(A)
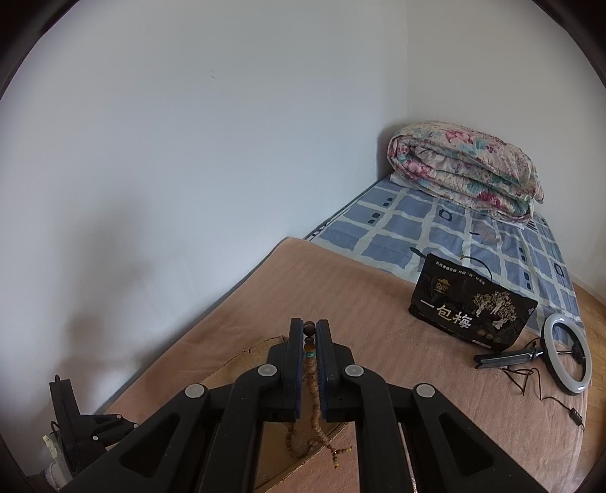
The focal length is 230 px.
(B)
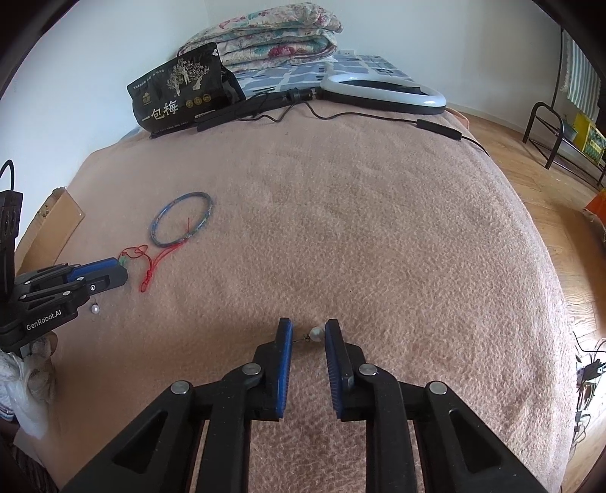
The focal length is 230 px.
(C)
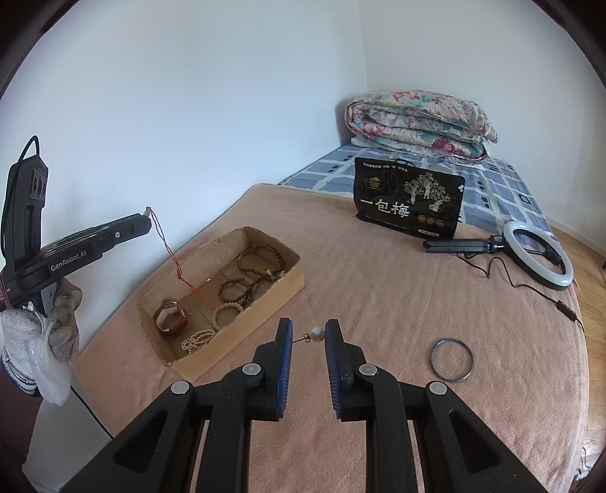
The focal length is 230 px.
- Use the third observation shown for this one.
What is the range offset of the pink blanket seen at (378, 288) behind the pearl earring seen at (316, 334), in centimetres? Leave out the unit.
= 25
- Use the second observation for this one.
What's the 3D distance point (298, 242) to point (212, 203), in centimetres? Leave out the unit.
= 10
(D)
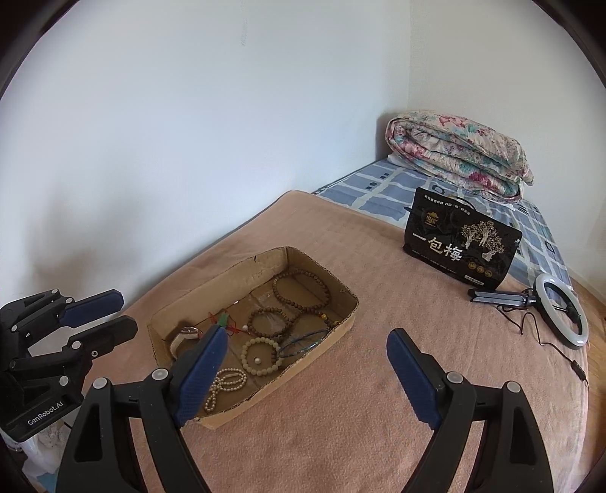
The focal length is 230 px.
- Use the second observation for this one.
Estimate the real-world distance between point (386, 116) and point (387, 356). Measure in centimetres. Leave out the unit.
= 33
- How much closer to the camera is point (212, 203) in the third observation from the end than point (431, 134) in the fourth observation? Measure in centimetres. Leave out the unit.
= 60
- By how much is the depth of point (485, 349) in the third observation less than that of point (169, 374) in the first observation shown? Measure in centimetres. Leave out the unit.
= 9
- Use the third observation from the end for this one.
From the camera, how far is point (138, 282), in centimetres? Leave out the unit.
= 16
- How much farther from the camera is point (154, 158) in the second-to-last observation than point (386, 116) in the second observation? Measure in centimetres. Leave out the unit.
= 12
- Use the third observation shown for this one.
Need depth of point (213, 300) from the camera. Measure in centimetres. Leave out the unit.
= 39
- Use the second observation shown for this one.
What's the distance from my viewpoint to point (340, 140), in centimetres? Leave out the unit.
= 25
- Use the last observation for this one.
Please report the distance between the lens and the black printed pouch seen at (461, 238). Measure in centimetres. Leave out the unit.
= 37
